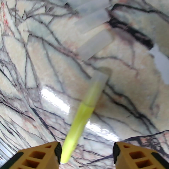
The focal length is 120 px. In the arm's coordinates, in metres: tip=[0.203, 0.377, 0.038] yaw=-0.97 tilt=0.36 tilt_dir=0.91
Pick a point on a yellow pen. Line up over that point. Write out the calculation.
Yellow pen: at (79, 119)
Spot straight below the gripper: (94, 118)
Gap right in the image ≈ -0.014 m
Gap up in the image ≈ 0.005 m
Image right, in the arm's axes = (cos(yaw), sin(yaw)) = (cos(-0.97), sin(-0.97)) = (0.565, -0.825)
Image up, in the arm's axes = (-sin(yaw), cos(yaw)) = (0.825, 0.565)
Move = gap right × image right + gap up × image up = -0.014 × (0.565, -0.825) + 0.005 × (0.825, 0.565) = (-0.004, 0.014) m
New position = tip + move = (0.203, 0.377) + (-0.004, 0.014) = (0.199, 0.391) m
Distance to move = √((-0.004)² + 0.014²) = 0.015 m
Lined up before moving (within 0.02 m)? 0.015 < 0.02, so yes
